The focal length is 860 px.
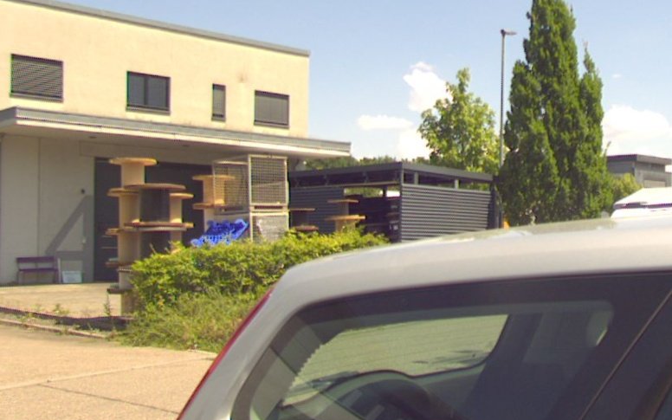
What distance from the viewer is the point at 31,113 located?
26.2 metres

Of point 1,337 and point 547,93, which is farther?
point 547,93

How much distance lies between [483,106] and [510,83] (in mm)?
7638

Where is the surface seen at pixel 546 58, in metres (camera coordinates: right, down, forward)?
(6.61, -4.62, 26.59)

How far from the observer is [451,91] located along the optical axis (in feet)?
112

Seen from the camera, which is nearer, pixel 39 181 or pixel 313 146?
pixel 39 181

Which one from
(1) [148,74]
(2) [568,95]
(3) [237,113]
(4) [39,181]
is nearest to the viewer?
(2) [568,95]

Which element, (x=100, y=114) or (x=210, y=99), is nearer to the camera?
(x=100, y=114)

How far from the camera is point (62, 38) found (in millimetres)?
29892

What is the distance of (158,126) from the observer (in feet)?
93.5

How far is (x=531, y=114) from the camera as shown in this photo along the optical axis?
2642cm

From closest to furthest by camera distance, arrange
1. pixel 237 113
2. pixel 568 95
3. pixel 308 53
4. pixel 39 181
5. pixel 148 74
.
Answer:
pixel 568 95
pixel 39 181
pixel 148 74
pixel 237 113
pixel 308 53

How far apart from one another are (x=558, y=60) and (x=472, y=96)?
885 centimetres

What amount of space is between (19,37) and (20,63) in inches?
31.5

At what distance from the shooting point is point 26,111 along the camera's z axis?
29.1m

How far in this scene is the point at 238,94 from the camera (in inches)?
1336

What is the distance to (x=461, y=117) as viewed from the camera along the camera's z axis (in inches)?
1319

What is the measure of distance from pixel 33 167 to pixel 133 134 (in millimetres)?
3733

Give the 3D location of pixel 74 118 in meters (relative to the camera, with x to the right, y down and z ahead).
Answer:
(-7.75, -2.65, 26.90)

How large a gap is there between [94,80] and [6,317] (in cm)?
1333

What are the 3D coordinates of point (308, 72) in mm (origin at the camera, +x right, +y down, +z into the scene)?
(-1048, -5496, 35979)

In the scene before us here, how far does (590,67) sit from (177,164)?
15.1m

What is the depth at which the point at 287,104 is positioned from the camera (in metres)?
35.3
